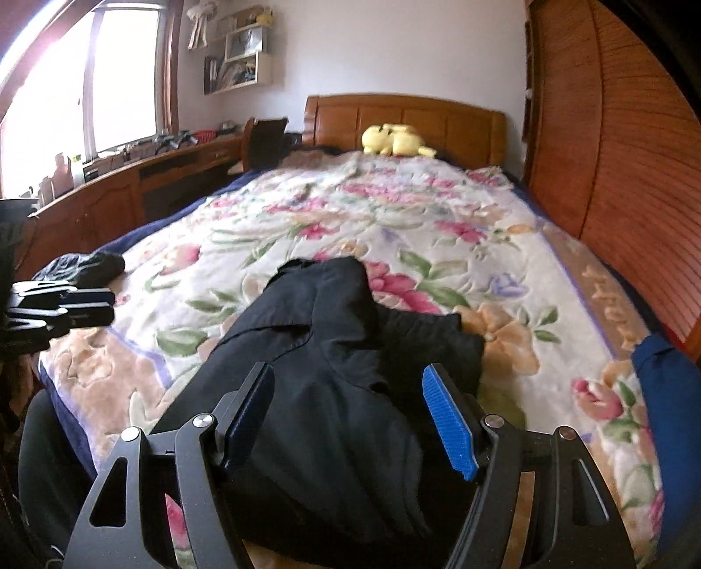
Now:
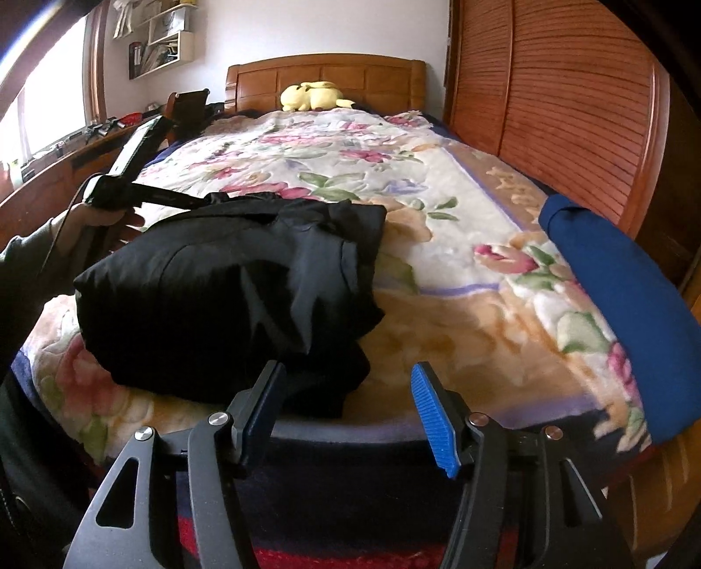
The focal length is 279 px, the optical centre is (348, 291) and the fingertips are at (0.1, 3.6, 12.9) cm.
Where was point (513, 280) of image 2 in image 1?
[602, 430]
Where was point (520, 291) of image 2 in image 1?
[606, 446]
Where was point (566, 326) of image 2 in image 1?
[631, 484]
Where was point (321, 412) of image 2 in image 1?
out of view
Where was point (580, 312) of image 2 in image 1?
[644, 465]
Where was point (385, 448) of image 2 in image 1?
out of view
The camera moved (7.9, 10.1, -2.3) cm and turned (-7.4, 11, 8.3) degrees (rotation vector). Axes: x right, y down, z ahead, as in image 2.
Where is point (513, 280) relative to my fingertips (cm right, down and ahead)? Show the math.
Match in image 1: (602, 430)
Lens distortion: too large to triangulate
Depth ~ 27.1 cm
Right of the camera ~ 18.4 cm
Down from the camera ~ -1.2 cm
From the fingertips = (right, down, depth) - fingertips = (18.4, -1.2, 27.1) - (0.1, 3.6, 12.9) = (18.3, -4.8, 14.2) cm
If I closed now, would that point be between the fingertips? no
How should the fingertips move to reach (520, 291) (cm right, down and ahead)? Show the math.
Match in image 1: (606, 446)
Lens distortion: too large to triangulate
Depth ~ 25.3 cm
Right of the camera ~ 18.1 cm
Down from the camera ~ 0.0 cm
From the fingertips = (right, down, depth) - fingertips = (18.1, 0.0, 25.3) - (0.1, 3.6, 12.9) = (18.0, -3.6, 12.4) cm
If I closed now, would that point be between the fingertips? no
